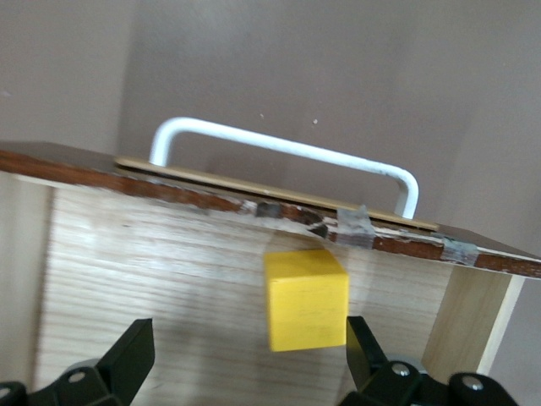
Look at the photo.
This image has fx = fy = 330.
Looking at the spot at (108,58) and the block at (305,300), what sits nearer the lens is the block at (305,300).
Ranking the spot at (486,161) and the spot at (322,32) by depth, the farther comes out as the spot at (486,161).
Between the spot at (104,169) and the spot at (84,251), the more distant from the lens is the spot at (84,251).
The camera depth at the spot at (204,246) is 0.232 m.
The z-distance from the camera to the spot at (117,238) is 0.224 m.
